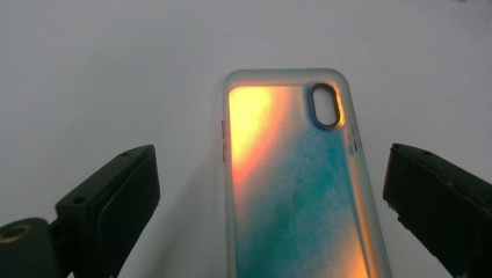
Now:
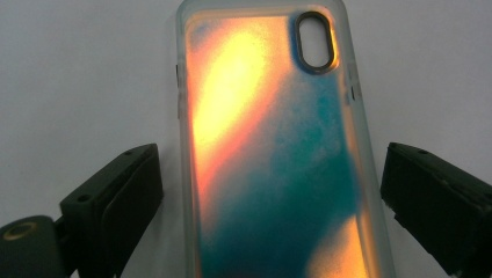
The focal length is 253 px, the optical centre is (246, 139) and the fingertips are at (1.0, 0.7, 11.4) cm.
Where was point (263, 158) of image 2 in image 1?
[287, 194]
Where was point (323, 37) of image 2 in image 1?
[331, 102]
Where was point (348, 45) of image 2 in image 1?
[351, 110]
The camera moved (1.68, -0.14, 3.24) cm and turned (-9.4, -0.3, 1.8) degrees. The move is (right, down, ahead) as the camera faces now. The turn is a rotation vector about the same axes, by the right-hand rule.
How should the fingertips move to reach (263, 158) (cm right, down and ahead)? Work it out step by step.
In image 1: (287, 194)
Lens distortion: small
Corrected for the turn = (287, 194) rotated by (9.4, 0.3, -1.8) degrees = (289, 150)
Shift in x = 289 - 263 = 26 px
Pixels from centre = 289 - 246 = 43 px
Depth = (focal length × move right - pixels from centre × move ahead) / shift = (253 × 1.68 - 43 × 3.24) / 26 = (425.04 - 139.32) / 26 = 285.72 / 26 = 11.0 cm
Right of the camera = (x - centre x) × depth / focal length = (263 - 246) × 11.0 / 253 = 0.7 cm
Down from the camera = (y - centre y) × depth / focal length = (158 - 139) × 11.0 / 253 = 0.8 cm
Offset = (right, down, depth) - fingertips = (0.7, 0.8, 11.0) - (1.0, 0.7, 11.4) = (-0.3, 0.1, -0.4) cm
Would closing now pinch that exact spot? yes
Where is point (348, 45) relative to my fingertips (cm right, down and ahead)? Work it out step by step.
In image 1: (351, 110)
Lens distortion: small
Corrected for the turn = (351, 110) rotated by (9.4, 0.3, -1.8) degrees = (355, 63)
Shift in y = 63 - 45 = 18 px
Pixels from centre = 63 - 139 = -76 px
Depth = (focal length × move down - pixels from centre × move ahead) / shift = (253 × (-0.14) - (-76) × 3.24) / 18 = (-35.42 - (-246.24)) / 18 = 210.82 / 18 = 11.7 cm
Right of the camera = (x - centre x) × depth / focal length = (348 - 246) × 11.7 / 253 = 4.7 cm
Down from the camera = (y - centre y) × depth / focal length = (45 - 139) × 11.7 / 253 = -4.3 cm
Offset = (right, down, depth) - fingertips = (4.7, -4.3, 11.7) - (1.0, 0.7, 11.4) = (3.7, -5.0, 0.3) cm
Would closing now pinch that exact spot? no
